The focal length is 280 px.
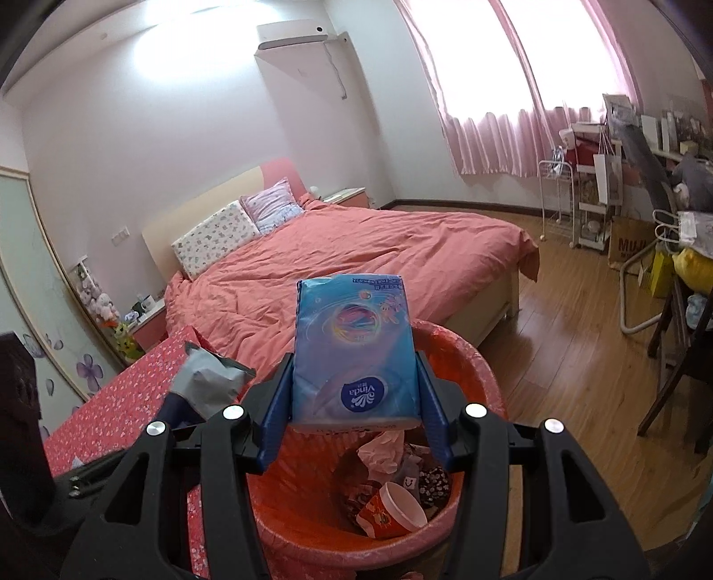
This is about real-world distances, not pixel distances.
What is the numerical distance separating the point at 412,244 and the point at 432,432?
1006 millimetres

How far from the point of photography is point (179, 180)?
1.776 meters

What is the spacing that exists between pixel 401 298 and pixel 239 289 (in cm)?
132.6

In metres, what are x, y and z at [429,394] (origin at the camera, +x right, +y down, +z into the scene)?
(0.024, 0.035, 0.086)

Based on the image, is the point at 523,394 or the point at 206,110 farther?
the point at 206,110

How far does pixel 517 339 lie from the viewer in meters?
1.031

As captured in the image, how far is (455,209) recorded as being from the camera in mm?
2481

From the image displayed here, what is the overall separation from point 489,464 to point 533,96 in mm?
2157

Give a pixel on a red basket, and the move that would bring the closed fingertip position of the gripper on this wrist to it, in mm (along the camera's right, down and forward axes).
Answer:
(472, 357), offset (103, 24, 100)

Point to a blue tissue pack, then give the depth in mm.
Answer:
[354,347], 106 mm

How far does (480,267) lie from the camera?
806 millimetres

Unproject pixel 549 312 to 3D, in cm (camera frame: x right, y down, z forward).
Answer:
(90.9, 10.0, 107.4)

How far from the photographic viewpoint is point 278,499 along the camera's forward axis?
0.690 feet

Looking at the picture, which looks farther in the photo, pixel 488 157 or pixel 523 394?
pixel 488 157

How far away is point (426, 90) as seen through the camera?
194.4 centimetres

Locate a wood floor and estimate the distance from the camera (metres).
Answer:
(561, 321), 0.995 metres

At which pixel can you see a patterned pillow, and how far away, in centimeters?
(216, 243), 185.0 centimeters

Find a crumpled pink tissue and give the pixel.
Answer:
(381, 450)

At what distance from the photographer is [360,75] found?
2332 millimetres

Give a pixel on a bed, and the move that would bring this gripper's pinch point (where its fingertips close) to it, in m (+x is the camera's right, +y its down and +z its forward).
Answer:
[357, 249], offset (-0.003, -0.214, 1.049)

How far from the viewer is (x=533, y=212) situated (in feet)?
6.124

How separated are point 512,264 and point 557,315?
0.443 metres

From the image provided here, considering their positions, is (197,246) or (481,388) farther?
(197,246)
